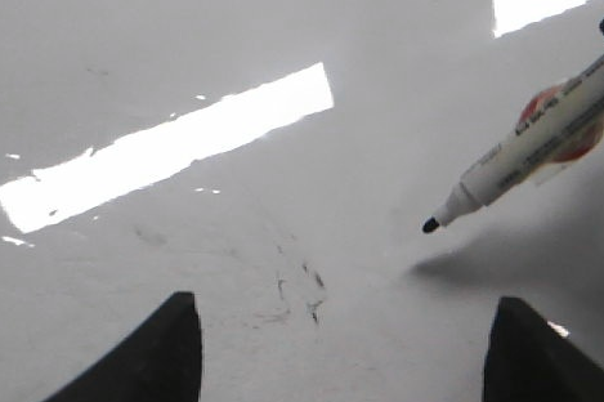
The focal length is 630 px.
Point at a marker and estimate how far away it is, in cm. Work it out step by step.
Position in the image: (555, 126)
Opposite edges: (515, 127), (544, 163)
Size in the image = √((544 − 515)² + (163 − 127)²) = 46 px
Physical size ≈ 1.6 cm
Distance = focal length × physical size / size in the image = 630 × 1.6 / 46 = 21.9 cm
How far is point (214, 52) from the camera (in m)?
0.274
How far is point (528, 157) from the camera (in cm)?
22.3
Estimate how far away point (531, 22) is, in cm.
34.5
